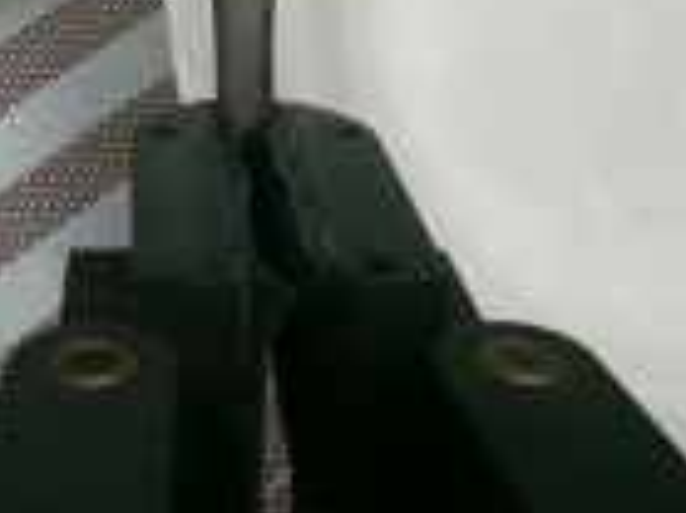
Please tell me whether pixel (436, 115) or pixel (476, 461) is farther from the camera.
Pixel (436, 115).

Please tell me whether pixel (486, 189) or pixel (22, 125) is farther from the camera.
Pixel (486, 189).

Please tell me whether pixel (51, 392) or pixel (648, 357) is farther from the camera.
Pixel (648, 357).

